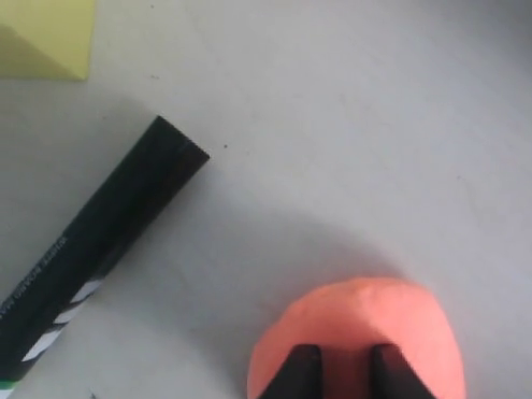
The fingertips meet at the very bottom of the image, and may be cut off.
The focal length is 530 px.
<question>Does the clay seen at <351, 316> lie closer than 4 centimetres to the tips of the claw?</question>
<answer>Yes.</answer>
